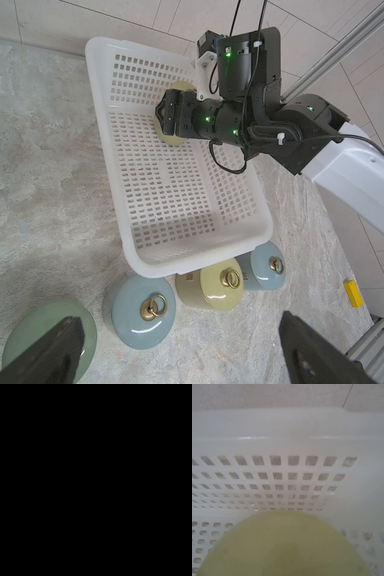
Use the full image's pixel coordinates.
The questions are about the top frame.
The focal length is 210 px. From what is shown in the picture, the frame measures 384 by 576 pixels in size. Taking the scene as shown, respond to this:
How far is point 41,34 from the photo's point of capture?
0.392 metres

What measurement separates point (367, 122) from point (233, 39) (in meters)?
0.593

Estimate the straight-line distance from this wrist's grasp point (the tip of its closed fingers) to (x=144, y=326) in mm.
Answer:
175

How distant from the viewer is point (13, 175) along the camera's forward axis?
29.6 cm

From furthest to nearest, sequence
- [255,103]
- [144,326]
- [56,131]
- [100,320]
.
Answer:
[56,131]
[100,320]
[255,103]
[144,326]

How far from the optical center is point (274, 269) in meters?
0.363

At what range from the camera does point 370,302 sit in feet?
2.122

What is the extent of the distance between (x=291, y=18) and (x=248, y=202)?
1.504 ft

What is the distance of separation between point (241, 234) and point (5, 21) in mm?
528

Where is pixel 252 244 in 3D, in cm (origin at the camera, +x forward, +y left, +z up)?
(34.2, -9.5, -7.9)

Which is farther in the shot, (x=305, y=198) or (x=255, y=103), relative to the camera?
(x=305, y=198)

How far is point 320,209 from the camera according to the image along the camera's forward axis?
673mm

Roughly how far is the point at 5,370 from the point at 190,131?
34.6cm

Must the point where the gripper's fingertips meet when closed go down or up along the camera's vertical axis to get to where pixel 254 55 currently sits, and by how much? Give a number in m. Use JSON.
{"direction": "up", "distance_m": 0.198}

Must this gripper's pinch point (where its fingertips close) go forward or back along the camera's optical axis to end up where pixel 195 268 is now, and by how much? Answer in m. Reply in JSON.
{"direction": "forward", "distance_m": 0.187}

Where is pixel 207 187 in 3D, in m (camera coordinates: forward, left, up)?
(0.465, -0.032, 0.007)

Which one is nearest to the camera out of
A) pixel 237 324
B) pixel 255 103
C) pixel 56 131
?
pixel 255 103

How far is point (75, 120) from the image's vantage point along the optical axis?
0.371 metres

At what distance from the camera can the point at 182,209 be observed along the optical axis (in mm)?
415

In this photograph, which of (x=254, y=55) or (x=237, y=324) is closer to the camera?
(x=254, y=55)

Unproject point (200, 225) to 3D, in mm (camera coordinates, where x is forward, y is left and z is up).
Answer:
(424, -16, -63)

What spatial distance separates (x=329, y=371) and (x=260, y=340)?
414mm

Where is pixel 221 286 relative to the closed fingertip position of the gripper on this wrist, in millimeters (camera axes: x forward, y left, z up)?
(211, -44, -72)

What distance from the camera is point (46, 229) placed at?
0.294 m

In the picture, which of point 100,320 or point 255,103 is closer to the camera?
point 255,103

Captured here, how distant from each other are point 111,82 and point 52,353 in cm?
40.6

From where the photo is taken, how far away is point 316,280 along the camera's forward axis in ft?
1.807
